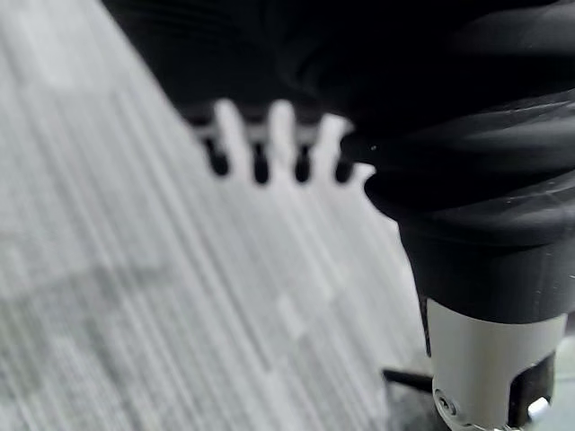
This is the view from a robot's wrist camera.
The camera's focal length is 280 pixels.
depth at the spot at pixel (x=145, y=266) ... 34.1 centimetres
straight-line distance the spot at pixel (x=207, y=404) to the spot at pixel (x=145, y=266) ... 17.8 centimetres
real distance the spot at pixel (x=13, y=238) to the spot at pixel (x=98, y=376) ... 16.0 centimetres
